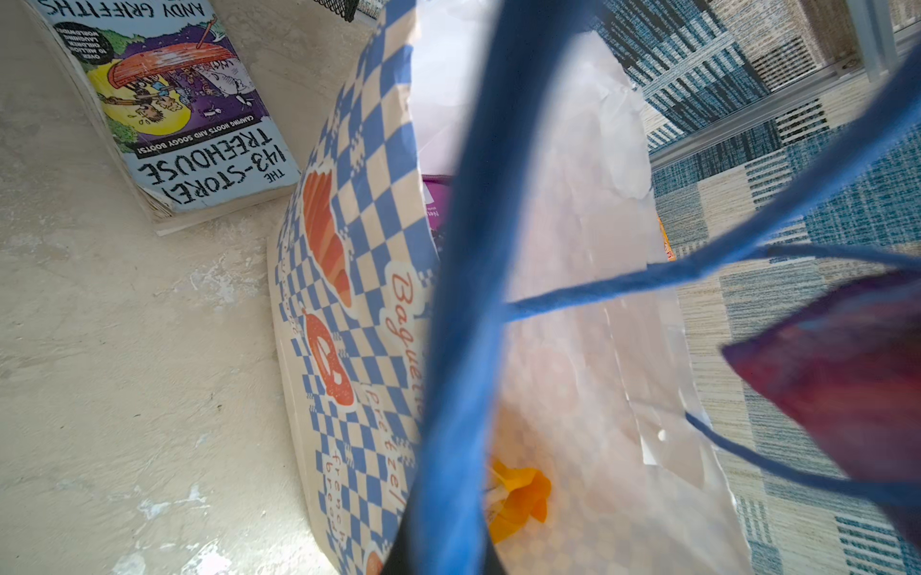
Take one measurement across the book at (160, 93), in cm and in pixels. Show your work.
Real size ≈ 13.8 cm
Opposite edges: (97, 130), (235, 51)
Apparent size = √((235 − 97)² + (130 − 51)²) = 159 px
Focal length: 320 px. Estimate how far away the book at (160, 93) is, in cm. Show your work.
Distance = focal length × real size / apparent size = 320 × 13.8 / 159 = 27.8 cm
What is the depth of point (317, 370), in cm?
20.3
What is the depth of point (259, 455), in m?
0.28
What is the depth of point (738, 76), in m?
0.60
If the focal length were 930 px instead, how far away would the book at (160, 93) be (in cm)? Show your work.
Distance = focal length × real size / apparent size = 930 × 13.8 / 159 = 80.7 cm
